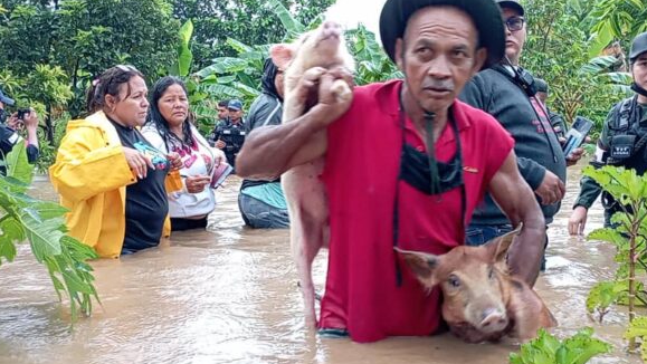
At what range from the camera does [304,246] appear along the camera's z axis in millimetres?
2896

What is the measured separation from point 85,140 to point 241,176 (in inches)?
111

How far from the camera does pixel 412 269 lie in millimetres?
2515

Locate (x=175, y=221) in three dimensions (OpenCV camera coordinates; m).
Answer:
(-1.46, 0.39, 6.74)

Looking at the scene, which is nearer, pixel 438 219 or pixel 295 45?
pixel 438 219

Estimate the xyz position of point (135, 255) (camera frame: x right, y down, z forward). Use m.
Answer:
(-1.49, 0.58, 5.41)

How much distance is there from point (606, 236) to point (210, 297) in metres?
2.12

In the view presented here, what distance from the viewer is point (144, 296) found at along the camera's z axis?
3923mm

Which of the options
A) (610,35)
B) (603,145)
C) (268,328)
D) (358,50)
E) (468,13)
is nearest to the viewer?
(468,13)

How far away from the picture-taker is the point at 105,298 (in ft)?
12.7

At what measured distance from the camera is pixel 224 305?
3604mm

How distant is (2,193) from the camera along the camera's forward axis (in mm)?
2909

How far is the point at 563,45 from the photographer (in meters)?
17.8

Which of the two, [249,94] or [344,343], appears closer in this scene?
[344,343]

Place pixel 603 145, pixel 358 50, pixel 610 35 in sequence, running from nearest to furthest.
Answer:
pixel 603 145 < pixel 610 35 < pixel 358 50

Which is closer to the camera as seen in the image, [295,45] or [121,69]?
[295,45]

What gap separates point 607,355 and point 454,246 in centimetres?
72

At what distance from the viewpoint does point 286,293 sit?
396 cm

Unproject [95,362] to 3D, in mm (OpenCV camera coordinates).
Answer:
(-892, 707, 2666)

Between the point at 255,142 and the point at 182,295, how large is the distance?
69.0 inches

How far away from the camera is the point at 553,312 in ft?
11.2

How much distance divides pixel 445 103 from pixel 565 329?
126cm

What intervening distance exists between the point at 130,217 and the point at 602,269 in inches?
144
